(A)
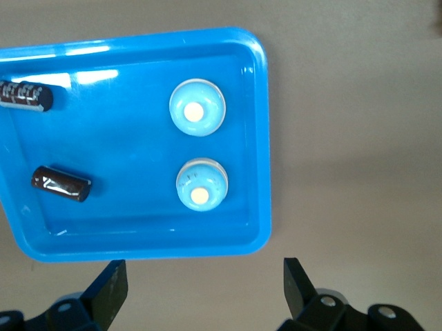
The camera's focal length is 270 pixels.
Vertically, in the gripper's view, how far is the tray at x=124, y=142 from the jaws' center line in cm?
Around 7.0 centimeters up, I think.
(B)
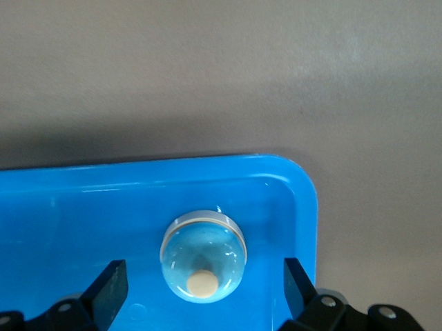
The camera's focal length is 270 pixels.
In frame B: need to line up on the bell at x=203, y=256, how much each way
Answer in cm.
Approximately 0.1 centimeters to the left and 0.0 centimeters up.
